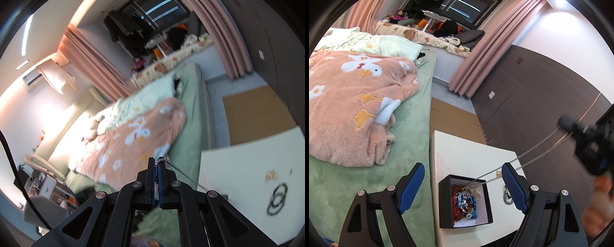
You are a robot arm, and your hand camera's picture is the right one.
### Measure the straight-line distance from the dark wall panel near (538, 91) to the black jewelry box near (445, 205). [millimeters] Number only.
1141

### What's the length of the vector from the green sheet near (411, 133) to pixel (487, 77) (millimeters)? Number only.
1692

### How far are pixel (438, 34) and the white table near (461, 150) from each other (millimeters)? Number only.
1790

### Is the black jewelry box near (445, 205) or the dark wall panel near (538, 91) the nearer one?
black jewelry box

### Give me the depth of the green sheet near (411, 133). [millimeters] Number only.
327

